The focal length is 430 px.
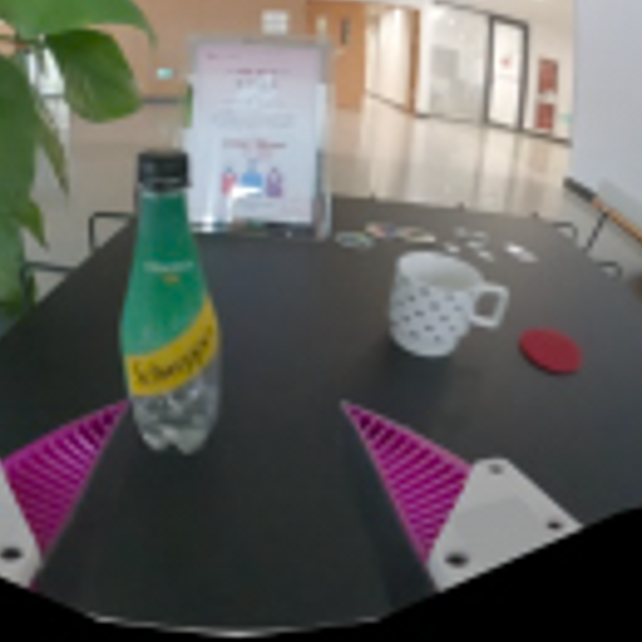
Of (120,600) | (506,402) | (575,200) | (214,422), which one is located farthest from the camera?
(575,200)

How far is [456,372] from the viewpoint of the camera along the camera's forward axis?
1.388 ft

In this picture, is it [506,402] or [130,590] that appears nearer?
[130,590]

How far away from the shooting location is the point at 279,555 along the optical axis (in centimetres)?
23.7

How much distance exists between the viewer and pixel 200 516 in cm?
25.2

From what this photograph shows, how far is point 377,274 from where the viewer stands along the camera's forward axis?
0.601m

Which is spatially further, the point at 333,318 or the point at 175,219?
the point at 333,318

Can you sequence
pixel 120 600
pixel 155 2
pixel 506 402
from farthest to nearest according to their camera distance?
pixel 155 2 > pixel 506 402 > pixel 120 600

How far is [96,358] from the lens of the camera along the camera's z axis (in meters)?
0.365

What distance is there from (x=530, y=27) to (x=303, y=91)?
7.926m

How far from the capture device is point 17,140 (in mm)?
401

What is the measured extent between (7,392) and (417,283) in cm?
38.4

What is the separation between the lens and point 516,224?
34.70 inches

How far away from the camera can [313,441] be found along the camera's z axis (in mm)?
326

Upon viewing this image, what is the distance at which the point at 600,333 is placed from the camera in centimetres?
51.1

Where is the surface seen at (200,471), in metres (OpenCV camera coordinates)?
(-0.079, 0.108, 0.283)

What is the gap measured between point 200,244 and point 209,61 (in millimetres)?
306

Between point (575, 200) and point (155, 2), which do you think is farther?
point (155, 2)

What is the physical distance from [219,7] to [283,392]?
7.249 meters

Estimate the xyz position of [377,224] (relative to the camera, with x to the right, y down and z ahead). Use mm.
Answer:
(106, -170, 769)

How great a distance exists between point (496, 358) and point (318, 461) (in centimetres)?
24.6

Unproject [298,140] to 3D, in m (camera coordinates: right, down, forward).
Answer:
(-0.029, -0.280, 0.635)

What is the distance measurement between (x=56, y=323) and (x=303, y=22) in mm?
7007
